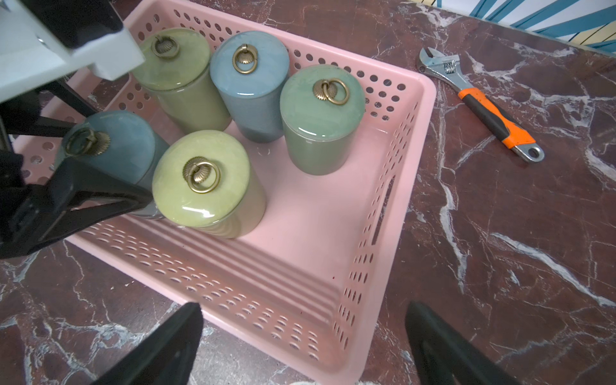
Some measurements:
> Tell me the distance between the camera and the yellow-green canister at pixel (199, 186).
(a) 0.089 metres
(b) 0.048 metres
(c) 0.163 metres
c
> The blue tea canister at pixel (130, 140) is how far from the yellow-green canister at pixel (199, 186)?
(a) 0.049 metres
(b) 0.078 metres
b
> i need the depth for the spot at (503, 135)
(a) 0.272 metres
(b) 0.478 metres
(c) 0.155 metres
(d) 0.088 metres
a
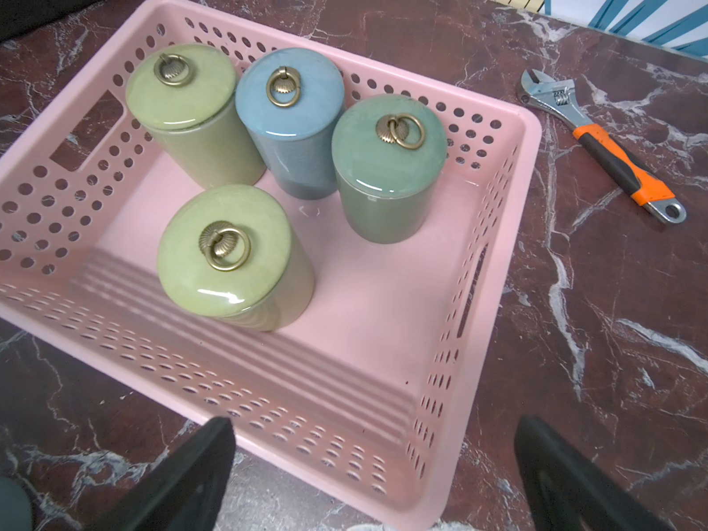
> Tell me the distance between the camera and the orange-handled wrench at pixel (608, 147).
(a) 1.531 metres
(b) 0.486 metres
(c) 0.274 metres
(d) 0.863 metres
c
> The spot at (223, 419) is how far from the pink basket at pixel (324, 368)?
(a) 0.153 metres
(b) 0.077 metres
a
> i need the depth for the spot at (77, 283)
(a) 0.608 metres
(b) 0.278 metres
b
